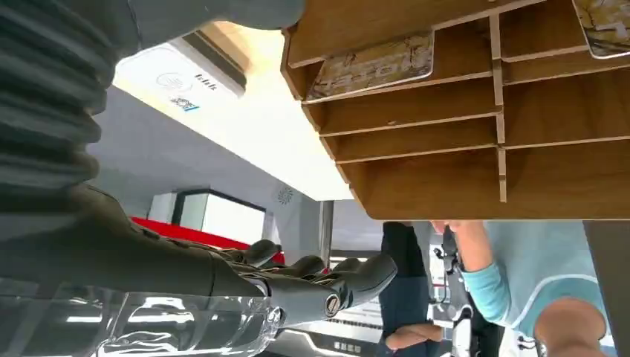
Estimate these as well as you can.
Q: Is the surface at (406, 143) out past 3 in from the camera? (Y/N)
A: Y
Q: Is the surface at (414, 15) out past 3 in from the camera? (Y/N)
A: Y
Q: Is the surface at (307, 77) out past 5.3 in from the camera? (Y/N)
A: Y
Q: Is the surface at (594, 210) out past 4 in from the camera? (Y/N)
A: Y
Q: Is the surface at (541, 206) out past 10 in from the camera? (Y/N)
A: N
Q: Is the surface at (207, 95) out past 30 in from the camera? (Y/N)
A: N
